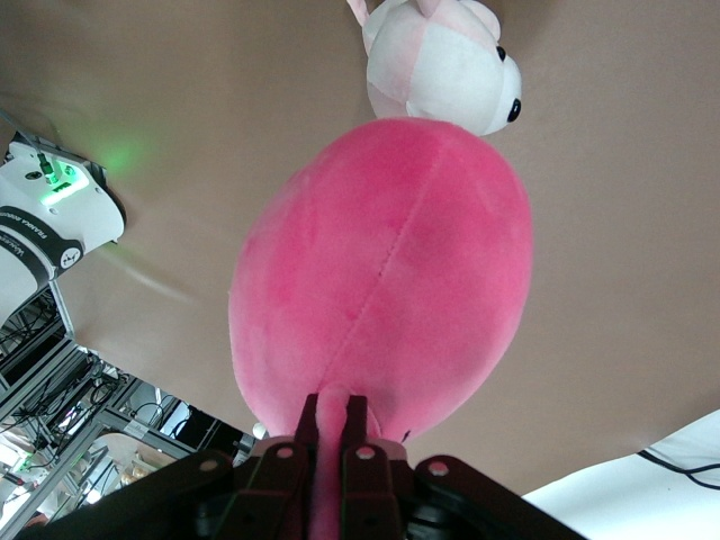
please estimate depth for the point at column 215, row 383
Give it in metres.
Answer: It's roughly 1.093 m from the lens.
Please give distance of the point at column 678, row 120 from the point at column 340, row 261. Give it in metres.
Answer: approx 0.377 m
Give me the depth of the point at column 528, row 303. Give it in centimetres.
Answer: 57.0 cm.
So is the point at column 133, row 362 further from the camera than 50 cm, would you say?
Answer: yes
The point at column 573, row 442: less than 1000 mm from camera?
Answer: yes
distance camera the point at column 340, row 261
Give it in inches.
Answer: Maybe 6.1 in.
